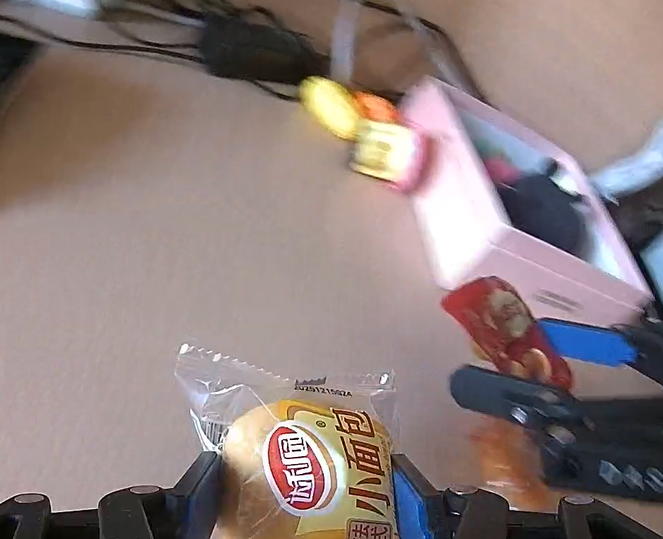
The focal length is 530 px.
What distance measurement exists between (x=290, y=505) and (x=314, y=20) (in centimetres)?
46.1

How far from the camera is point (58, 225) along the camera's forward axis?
250 millimetres

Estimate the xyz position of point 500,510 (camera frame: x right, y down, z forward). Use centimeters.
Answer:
(3.2, 4.4, 8.9)

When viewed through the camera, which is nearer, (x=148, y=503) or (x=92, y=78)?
(x=148, y=503)

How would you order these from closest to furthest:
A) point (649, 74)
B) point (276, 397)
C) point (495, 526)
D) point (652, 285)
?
point (495, 526), point (276, 397), point (649, 74), point (652, 285)

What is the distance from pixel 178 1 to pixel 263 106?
15.6 centimetres

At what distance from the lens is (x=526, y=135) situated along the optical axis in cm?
50.5

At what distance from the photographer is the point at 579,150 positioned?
1.872 ft

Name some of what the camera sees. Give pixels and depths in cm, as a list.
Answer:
- wrapped bread bun (311, 508): 11.8 cm

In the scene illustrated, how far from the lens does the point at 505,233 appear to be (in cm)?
33.1

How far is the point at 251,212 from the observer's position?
1.070 feet

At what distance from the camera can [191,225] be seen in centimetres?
29.5

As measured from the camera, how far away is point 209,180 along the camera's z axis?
328 millimetres

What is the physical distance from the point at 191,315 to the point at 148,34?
29.0 cm

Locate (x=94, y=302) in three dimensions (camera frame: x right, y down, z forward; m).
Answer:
(-0.112, 0.013, 0.234)

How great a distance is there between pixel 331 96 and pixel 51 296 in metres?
0.29

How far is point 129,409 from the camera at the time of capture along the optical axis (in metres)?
0.21

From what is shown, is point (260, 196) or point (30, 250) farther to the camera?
point (260, 196)
